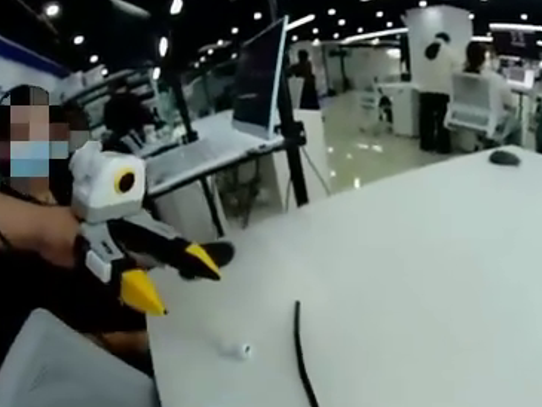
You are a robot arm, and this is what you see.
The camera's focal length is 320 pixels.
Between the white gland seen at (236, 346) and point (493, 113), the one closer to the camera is the white gland seen at (236, 346).
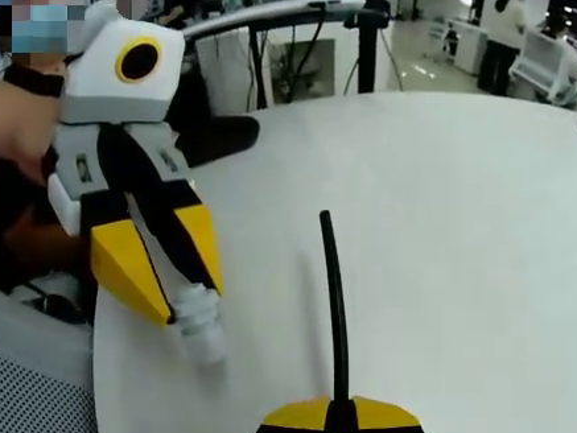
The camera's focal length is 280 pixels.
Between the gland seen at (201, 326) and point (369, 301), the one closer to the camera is the gland seen at (201, 326).
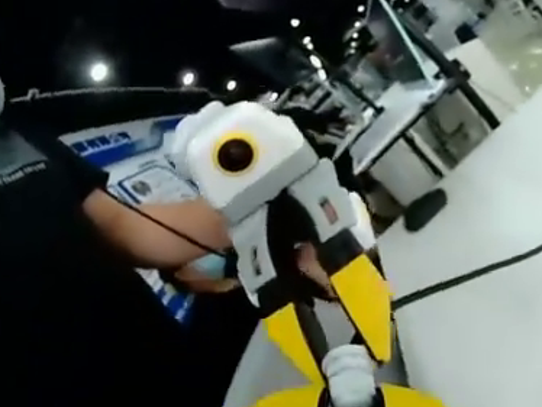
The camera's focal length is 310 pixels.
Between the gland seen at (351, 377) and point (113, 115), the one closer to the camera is the gland seen at (351, 377).
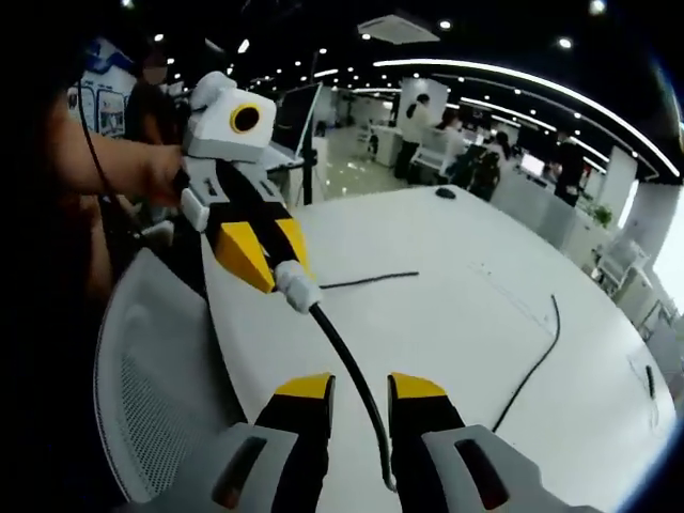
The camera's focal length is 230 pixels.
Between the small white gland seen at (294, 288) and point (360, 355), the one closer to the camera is the small white gland seen at (294, 288).
